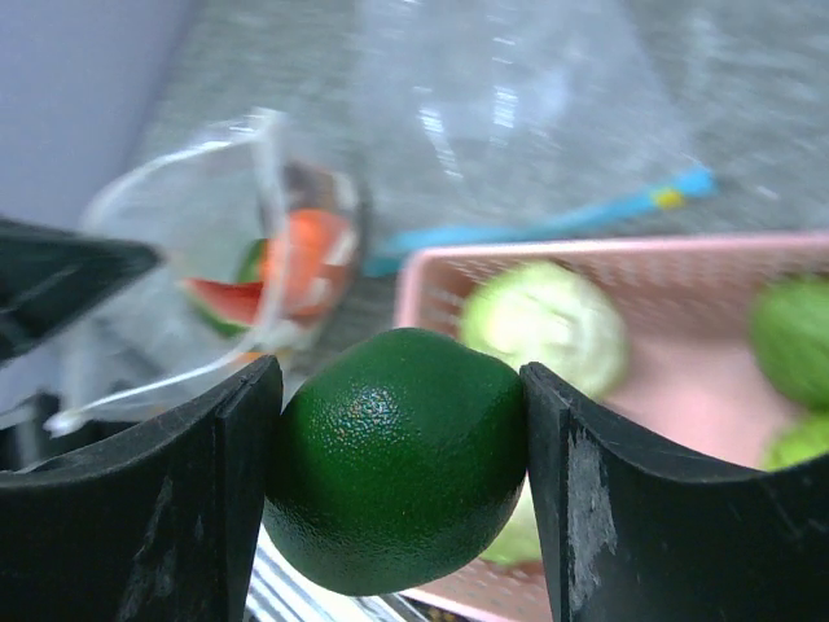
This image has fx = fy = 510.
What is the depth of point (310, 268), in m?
0.358
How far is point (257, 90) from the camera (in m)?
0.560
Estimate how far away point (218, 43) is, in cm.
60.8
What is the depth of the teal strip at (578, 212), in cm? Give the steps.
Real size ≈ 26.9 cm
Endpoints: (369, 260), (714, 182)
Apparent size = √((714 - 369)² + (260 - 182)²) = 354 px
Depth = focal length · real size / apparent size = 510 · 26.9 / 354 = 38.8 cm
